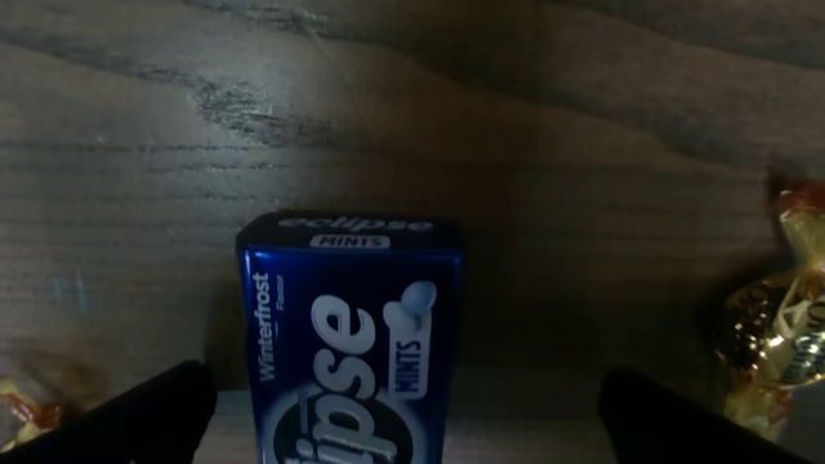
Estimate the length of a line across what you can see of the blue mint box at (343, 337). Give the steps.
Actual size ≈ 3.6 cm
Edges: (248, 337), (455, 337)
Apparent size = 455 − 248 = 207 px
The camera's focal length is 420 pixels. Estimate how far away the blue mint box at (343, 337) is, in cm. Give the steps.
Depth = focal length × actual size ÷ apparent size = 420 × 3.6 ÷ 207 = 7.3 cm
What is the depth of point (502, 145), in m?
0.088
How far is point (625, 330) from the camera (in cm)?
10.1
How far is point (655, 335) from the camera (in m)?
0.101
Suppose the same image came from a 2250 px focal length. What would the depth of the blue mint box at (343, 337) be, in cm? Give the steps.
Depth = focal length × actual size ÷ apparent size = 2250 × 3.6 ÷ 207 = 39.1 cm
